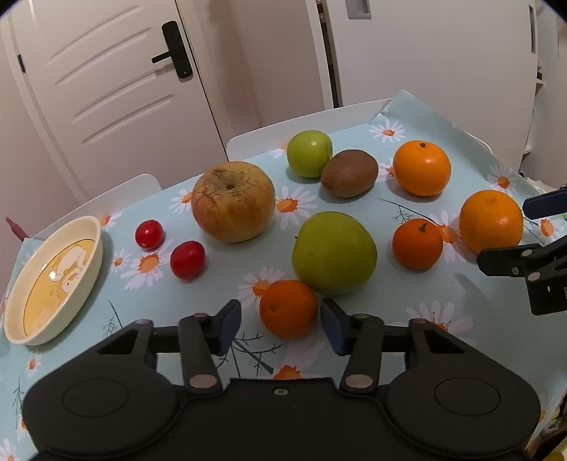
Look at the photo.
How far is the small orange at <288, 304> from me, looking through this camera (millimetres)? 153 mm
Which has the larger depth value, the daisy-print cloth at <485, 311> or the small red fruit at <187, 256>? the small red fruit
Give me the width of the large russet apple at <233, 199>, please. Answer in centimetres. 7.1 cm
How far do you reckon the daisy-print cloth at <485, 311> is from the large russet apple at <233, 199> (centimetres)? 20.9 cm
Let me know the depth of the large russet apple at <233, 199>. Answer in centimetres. 20.1 cm
